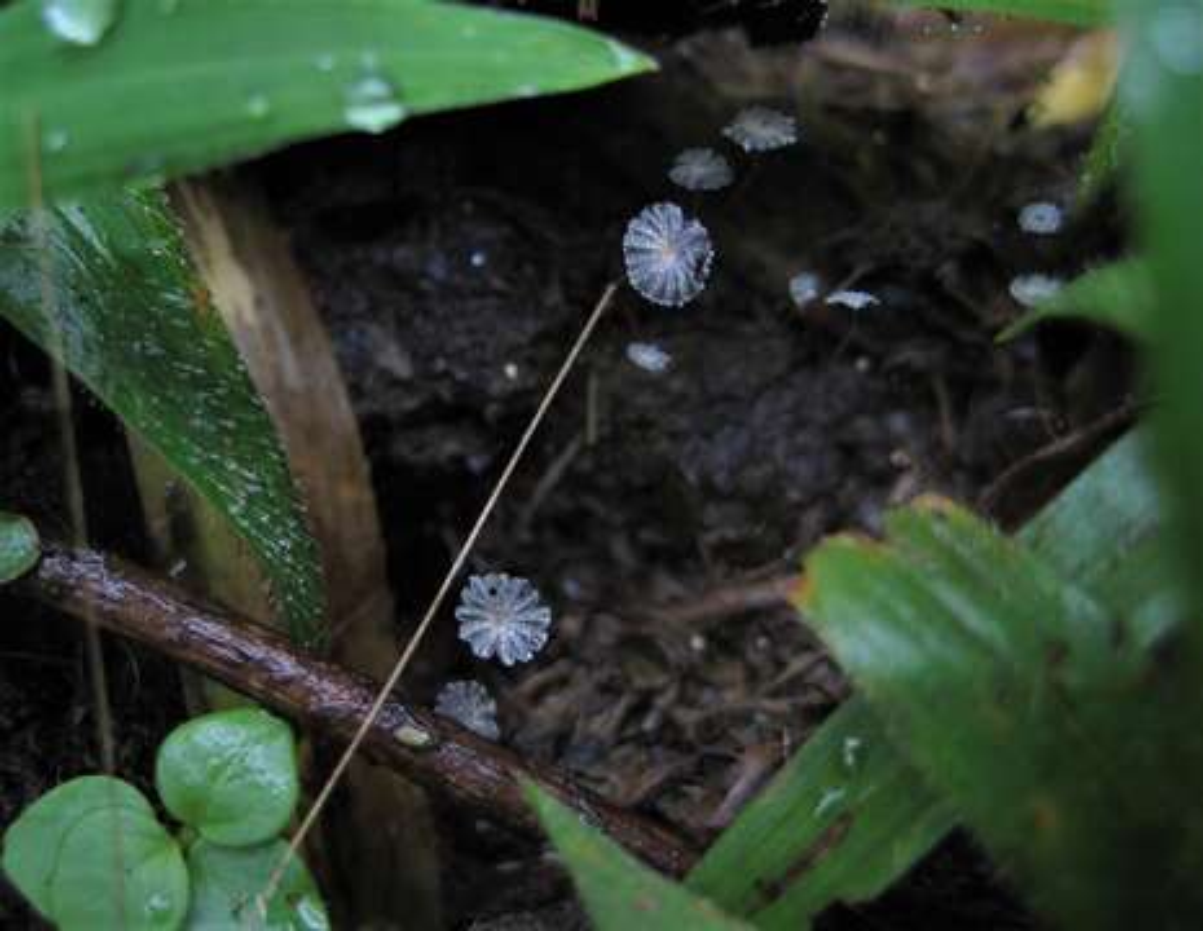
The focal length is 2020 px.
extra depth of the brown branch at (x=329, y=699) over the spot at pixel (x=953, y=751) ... 2.8 centimeters
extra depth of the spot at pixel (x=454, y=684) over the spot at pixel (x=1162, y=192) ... 9.3 centimeters
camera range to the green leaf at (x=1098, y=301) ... 15.2 centimeters
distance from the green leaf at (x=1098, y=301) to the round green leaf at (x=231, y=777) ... 7.6 centimeters
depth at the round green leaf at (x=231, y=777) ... 15.7 centimeters
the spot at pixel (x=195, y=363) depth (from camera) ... 16.6 centimeters
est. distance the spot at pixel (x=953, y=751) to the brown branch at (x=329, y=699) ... 5.4 centimeters
